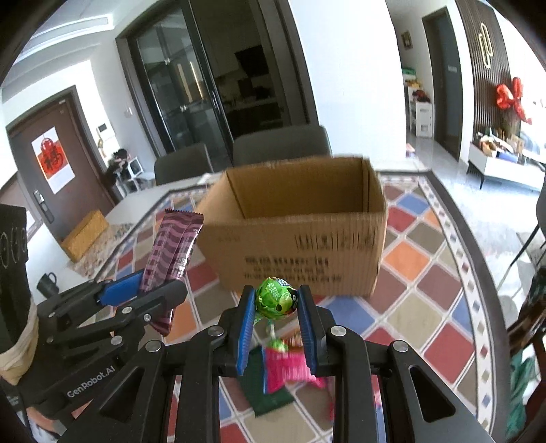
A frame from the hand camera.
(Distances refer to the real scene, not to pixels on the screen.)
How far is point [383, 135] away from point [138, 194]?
roughly 152.0 centimetres
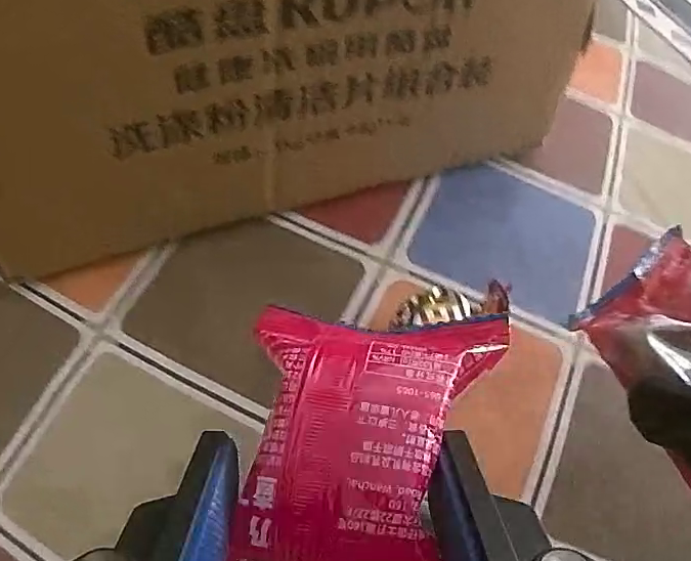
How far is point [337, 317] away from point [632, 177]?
roughly 15.9 centimetres
